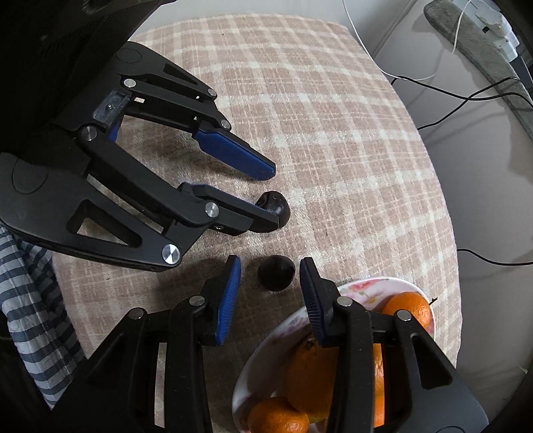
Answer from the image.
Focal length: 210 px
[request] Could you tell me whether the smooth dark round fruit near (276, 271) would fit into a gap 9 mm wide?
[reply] no
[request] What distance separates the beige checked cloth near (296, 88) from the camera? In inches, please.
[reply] roughly 7.1 in
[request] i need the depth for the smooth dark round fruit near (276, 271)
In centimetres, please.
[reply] roughly 12.2 cm
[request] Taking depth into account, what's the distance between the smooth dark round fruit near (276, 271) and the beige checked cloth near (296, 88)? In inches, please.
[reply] roughly 6.8 in
